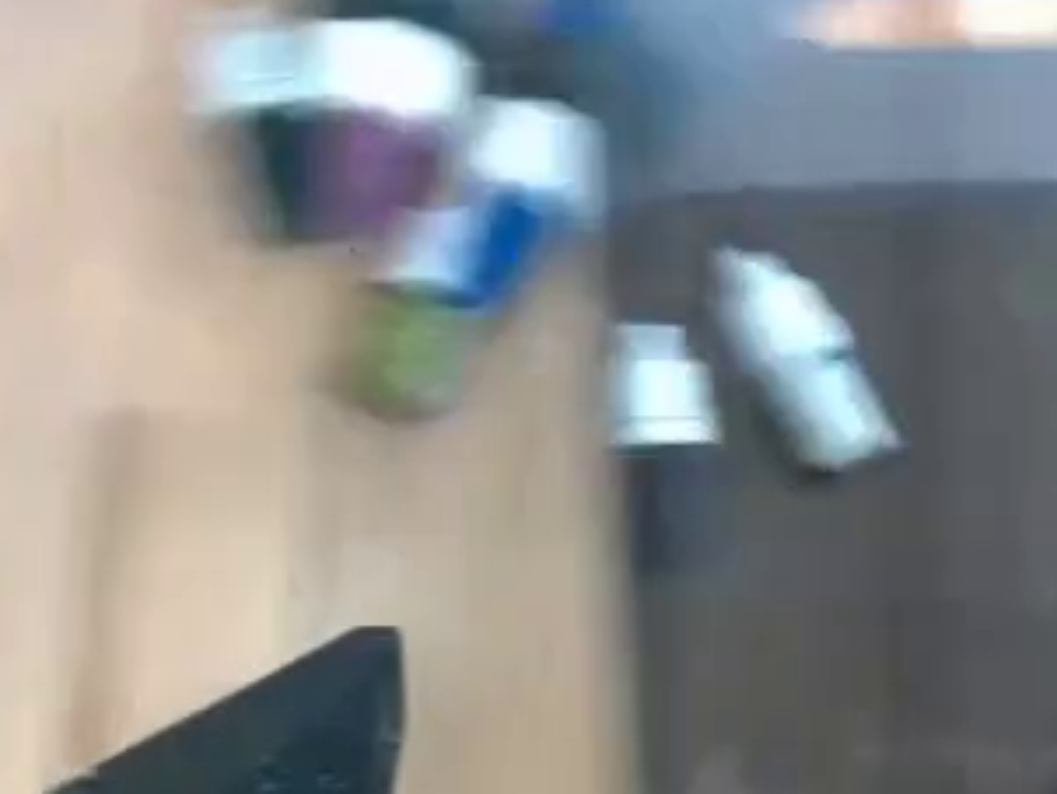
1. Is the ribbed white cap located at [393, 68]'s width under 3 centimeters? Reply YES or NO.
YES.
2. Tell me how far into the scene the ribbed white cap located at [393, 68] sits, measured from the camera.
The distance between the lens and the ribbed white cap located at [393, 68] is 21.2 centimeters.
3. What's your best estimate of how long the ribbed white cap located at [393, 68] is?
End to end, the ribbed white cap located at [393, 68] spans about 2.9 centimeters.
